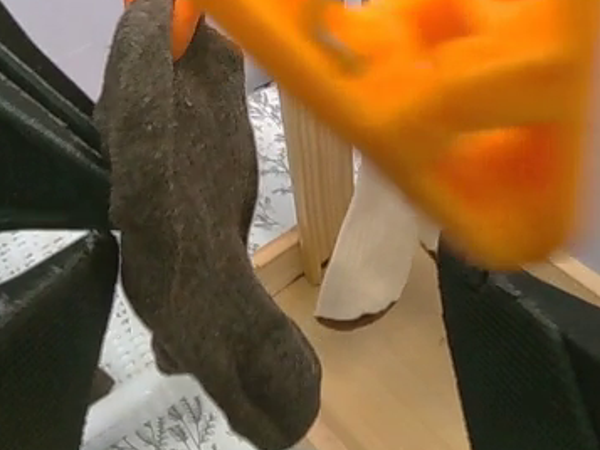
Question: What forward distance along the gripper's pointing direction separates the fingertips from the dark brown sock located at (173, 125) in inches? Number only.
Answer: 0.2

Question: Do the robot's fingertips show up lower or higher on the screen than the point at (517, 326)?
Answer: higher

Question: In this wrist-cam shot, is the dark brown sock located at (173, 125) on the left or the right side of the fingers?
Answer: left

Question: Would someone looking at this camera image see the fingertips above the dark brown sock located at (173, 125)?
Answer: no

